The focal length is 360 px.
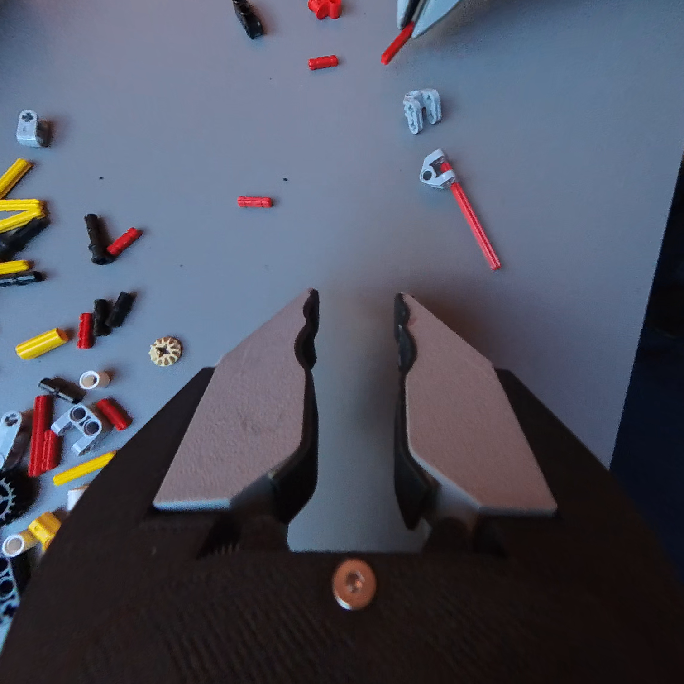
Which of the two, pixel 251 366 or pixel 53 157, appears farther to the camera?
pixel 53 157

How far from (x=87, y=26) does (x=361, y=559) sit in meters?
0.273

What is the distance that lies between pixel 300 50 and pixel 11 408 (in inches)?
8.70

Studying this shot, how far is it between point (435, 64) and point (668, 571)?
0.779 feet

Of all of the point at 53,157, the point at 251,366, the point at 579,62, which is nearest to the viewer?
the point at 251,366

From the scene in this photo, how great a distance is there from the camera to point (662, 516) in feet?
0.651

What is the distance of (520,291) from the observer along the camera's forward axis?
17.7 centimetres

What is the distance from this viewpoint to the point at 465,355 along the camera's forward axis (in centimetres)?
9.7

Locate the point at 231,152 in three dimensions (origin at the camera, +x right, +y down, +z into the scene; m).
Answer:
(-0.055, -0.096, 0.182)

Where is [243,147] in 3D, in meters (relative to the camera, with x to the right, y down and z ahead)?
(-0.049, -0.099, 0.183)

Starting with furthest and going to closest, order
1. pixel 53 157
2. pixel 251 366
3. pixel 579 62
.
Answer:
pixel 579 62 → pixel 53 157 → pixel 251 366

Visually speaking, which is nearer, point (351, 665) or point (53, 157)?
point (351, 665)

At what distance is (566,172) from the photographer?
0.620ft

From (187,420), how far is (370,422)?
96mm

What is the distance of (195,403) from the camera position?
0.086 meters

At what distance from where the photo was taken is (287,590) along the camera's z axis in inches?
1.99

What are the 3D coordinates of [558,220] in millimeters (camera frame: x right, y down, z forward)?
(114, -64, 184)

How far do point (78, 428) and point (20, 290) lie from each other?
6.8cm

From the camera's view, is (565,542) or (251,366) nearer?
(565,542)

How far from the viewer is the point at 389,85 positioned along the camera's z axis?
0.193 meters

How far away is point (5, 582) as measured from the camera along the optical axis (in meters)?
0.142

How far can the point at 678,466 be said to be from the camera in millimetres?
186

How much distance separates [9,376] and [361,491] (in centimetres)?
15.6
